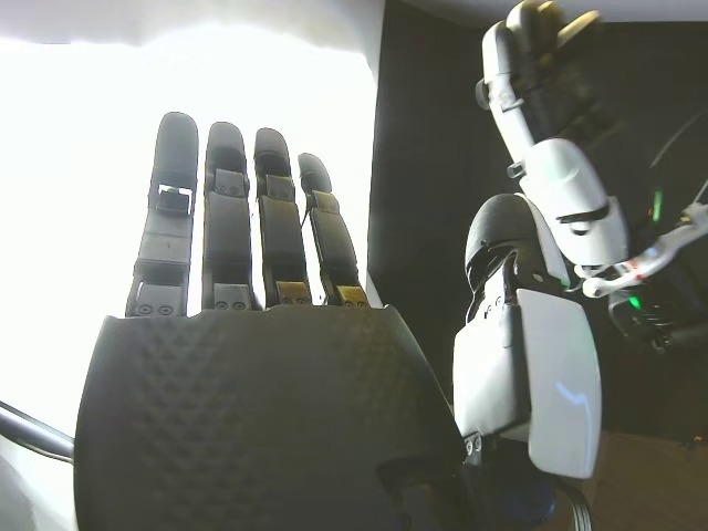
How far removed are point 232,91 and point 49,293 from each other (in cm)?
28.6

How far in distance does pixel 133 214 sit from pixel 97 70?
0.133m

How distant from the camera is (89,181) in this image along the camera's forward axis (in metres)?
0.323

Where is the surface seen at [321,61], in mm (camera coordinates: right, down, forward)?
(-46, -300, 464)

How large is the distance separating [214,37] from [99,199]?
8.25 inches

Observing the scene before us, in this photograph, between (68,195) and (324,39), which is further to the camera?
(324,39)

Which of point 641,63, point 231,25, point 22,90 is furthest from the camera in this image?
point 641,63

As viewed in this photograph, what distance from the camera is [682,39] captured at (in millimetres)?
590

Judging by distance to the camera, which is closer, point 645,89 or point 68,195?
point 68,195

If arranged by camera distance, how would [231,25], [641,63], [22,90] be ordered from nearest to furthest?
[22,90]
[231,25]
[641,63]

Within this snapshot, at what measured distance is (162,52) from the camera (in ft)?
1.097

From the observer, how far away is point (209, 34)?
1.179 ft

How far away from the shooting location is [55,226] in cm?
31.4

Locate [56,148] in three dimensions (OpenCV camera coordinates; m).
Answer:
(-0.266, -0.122, 0.298)

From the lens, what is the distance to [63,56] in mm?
283

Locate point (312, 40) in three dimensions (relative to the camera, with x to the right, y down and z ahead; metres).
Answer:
(-0.056, -0.318, 0.446)

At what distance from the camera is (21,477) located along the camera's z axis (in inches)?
15.17

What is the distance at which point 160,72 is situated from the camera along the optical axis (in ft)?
1.113

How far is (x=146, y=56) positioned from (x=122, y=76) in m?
0.032

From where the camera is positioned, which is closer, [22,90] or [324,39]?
[22,90]

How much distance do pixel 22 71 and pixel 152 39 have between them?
0.114m

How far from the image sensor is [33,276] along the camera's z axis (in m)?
0.312

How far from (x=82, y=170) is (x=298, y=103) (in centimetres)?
26.5
